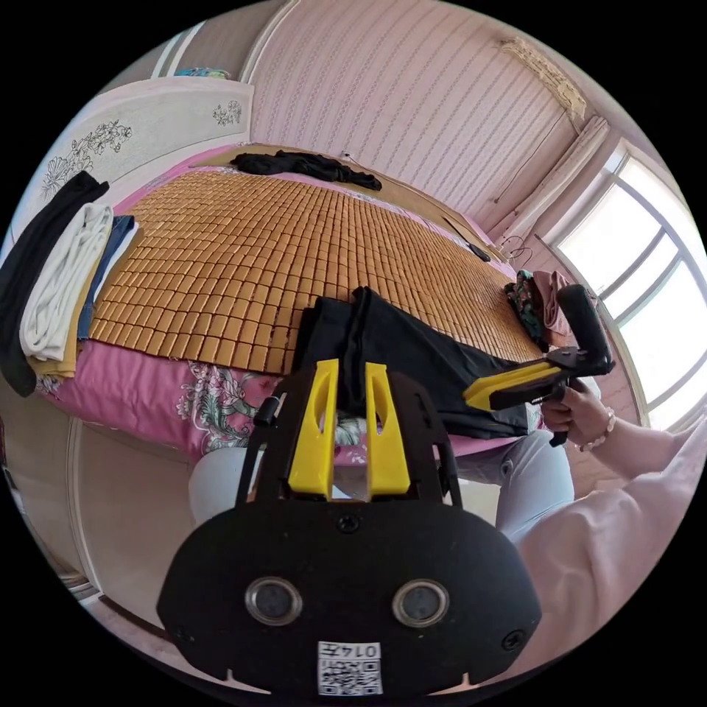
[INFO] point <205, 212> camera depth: 47.4 cm
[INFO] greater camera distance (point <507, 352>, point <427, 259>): point <427, 259>
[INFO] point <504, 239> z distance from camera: 184.9 cm
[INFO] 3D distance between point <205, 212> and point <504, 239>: 280.9 cm
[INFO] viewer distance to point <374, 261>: 60.9 cm
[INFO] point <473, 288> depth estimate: 81.9 cm
